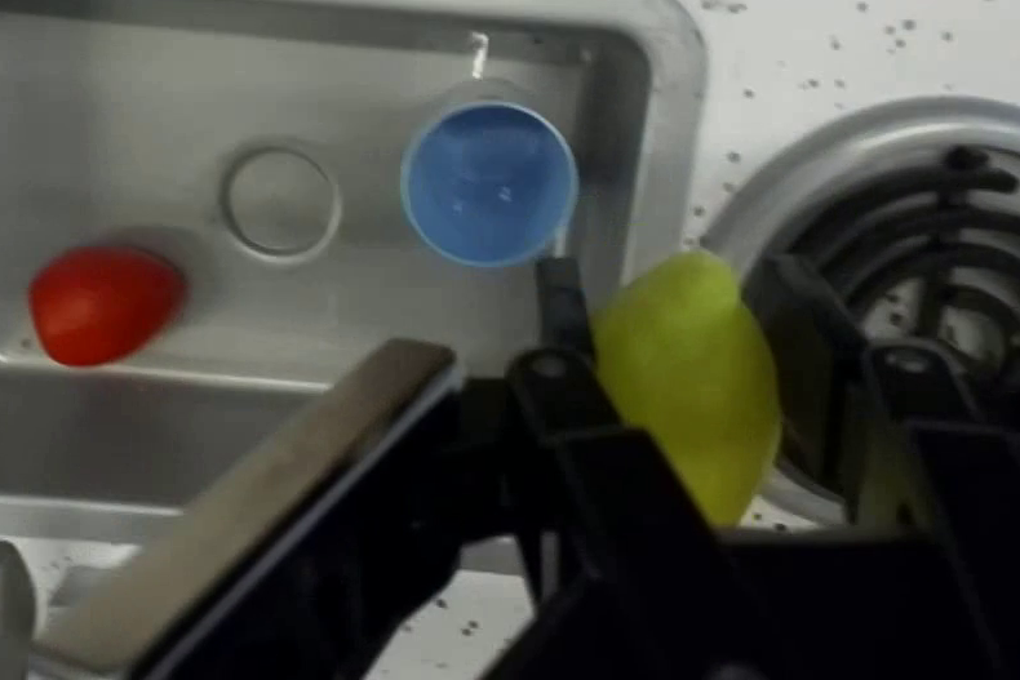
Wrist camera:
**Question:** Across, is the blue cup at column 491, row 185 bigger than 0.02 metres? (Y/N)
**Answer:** Y.

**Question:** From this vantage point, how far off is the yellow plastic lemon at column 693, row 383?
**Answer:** 0.144 metres or so.

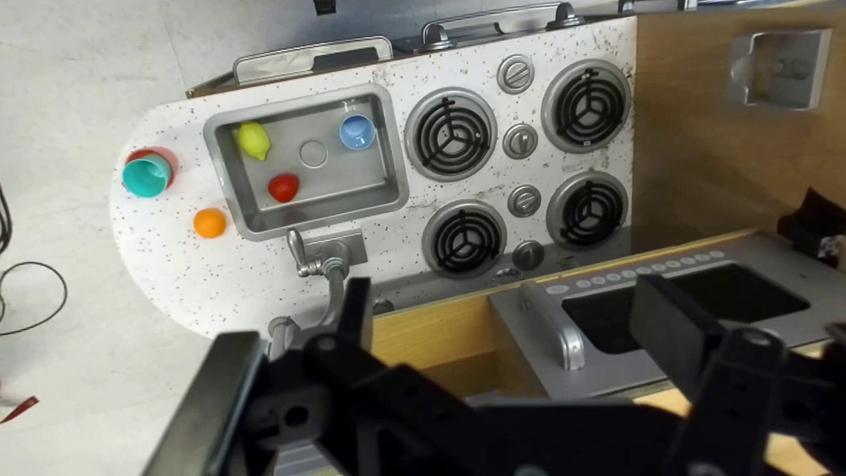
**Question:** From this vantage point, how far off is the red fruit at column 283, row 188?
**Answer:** 0.711 metres or so.

